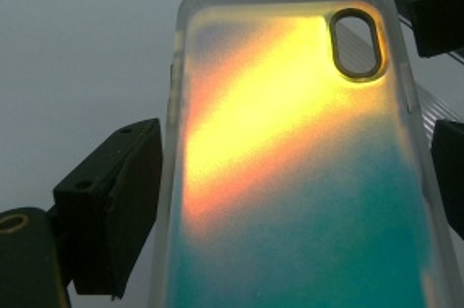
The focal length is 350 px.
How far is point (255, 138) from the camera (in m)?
0.089
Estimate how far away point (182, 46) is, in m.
0.099
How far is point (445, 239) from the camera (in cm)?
7.9
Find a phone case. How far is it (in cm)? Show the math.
Pixel: (300, 245)
Opposite edges: (165, 155), (426, 156)
Size in pixels = √((426 − 165)² + (156 − 155)²) = 261 px
Physical size ≈ 6.4 cm
Depth = focal length × physical size / size in pixels = 350 × 6.4 / 261 = 8.6 cm
